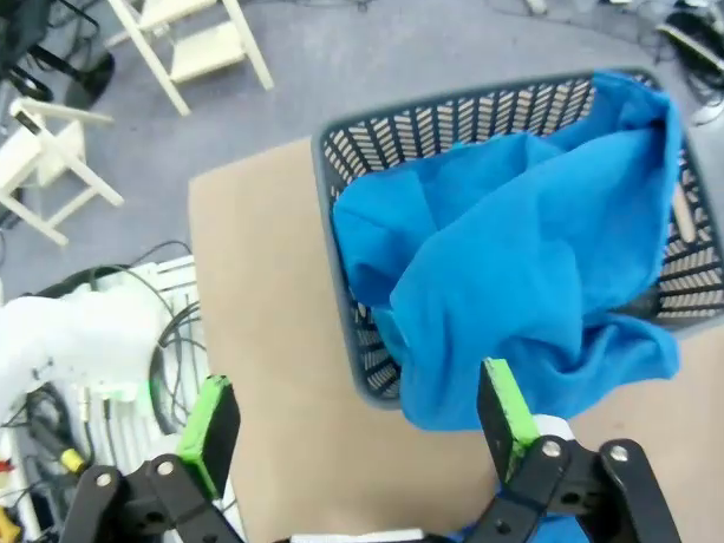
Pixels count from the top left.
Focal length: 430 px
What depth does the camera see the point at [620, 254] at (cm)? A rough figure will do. Approximately 22 cm
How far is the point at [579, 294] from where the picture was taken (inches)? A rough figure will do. Approximately 8 in
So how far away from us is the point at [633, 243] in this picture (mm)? Approximately 221 mm
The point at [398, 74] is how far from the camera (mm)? Approximately 1400 mm
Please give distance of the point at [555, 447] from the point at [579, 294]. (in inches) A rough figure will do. Approximately 5 in
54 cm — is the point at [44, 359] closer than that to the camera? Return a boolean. True
